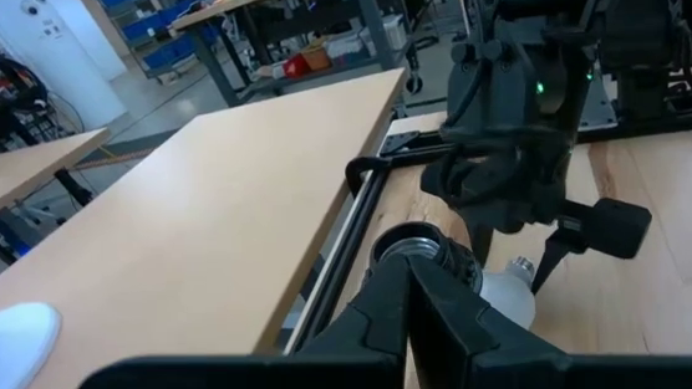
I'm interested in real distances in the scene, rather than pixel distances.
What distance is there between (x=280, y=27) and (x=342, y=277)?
2846mm

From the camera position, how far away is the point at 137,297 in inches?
23.46

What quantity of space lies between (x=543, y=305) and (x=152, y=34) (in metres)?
5.809

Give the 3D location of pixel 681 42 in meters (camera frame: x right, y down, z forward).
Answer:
(0.385, -0.175, 0.439)

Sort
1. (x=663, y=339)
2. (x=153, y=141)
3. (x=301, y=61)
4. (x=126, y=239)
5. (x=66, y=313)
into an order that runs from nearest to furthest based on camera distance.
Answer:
1. (x=663, y=339)
2. (x=66, y=313)
3. (x=126, y=239)
4. (x=301, y=61)
5. (x=153, y=141)

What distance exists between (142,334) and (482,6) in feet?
1.741

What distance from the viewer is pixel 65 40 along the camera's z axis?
402.2 cm

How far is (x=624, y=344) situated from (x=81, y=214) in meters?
1.064

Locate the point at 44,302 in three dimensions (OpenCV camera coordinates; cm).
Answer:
(-49.5, 17.8, 68.3)

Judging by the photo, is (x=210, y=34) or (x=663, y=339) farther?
(x=210, y=34)

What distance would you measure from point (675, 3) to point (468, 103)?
0.376 meters

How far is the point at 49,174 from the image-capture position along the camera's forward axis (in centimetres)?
125.3

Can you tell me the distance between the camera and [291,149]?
2.755ft

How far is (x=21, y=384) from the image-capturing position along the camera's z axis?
51.6 cm

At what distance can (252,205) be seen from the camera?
70.6cm

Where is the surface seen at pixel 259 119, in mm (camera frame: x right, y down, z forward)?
(-225, -196, 1076)

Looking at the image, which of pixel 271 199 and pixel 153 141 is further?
pixel 153 141

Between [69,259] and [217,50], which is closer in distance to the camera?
[69,259]

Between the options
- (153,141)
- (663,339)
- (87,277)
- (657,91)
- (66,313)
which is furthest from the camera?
(153,141)

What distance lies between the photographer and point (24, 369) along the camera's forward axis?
1.731 ft

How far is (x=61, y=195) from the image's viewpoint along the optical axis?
2933 millimetres

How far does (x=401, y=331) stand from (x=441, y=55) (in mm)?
3362

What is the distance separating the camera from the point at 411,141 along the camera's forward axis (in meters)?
0.666
